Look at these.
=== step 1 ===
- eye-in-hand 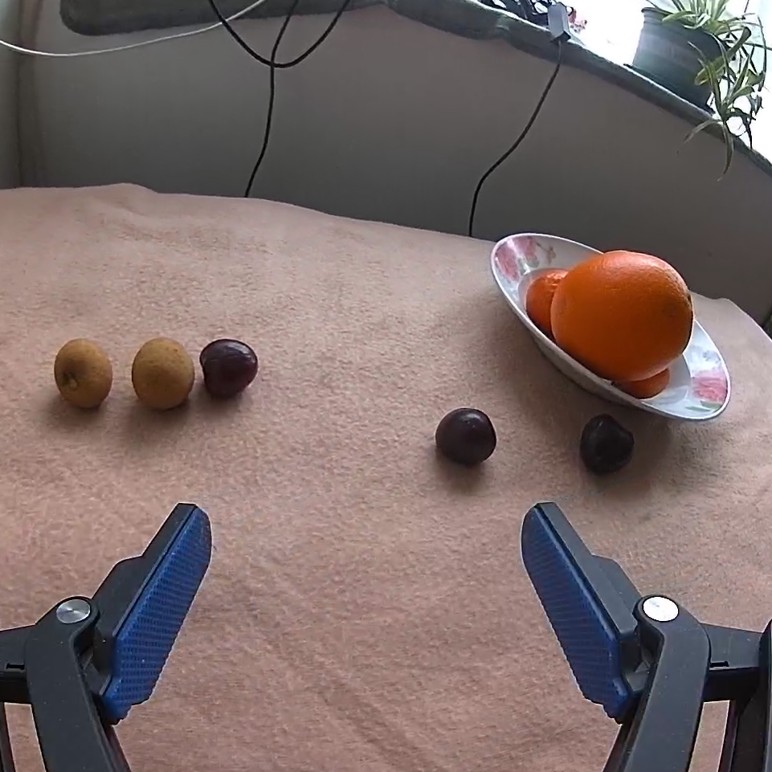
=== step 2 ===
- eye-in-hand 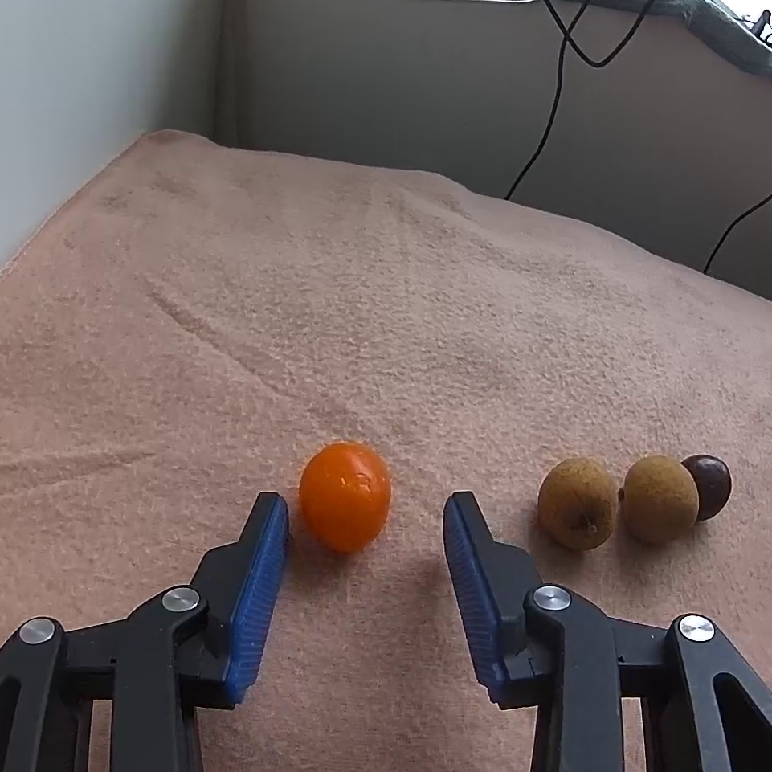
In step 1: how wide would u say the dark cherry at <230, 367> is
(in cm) 2.3 centimetres.
